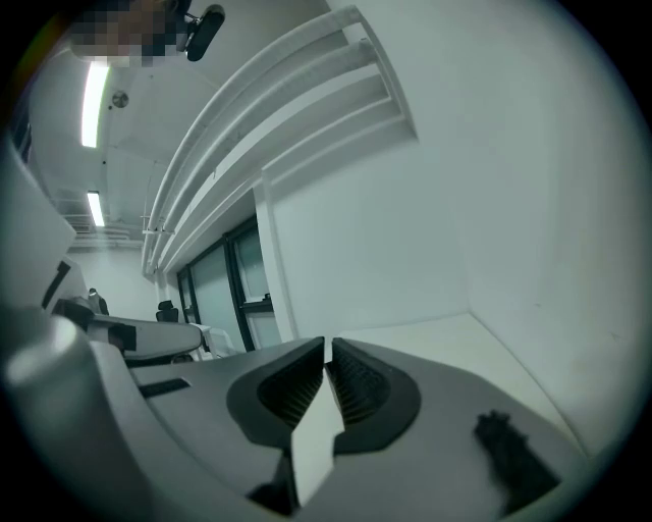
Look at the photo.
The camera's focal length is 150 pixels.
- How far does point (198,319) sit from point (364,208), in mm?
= 3328
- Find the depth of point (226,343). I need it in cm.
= 184.0
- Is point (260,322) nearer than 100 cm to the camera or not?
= no
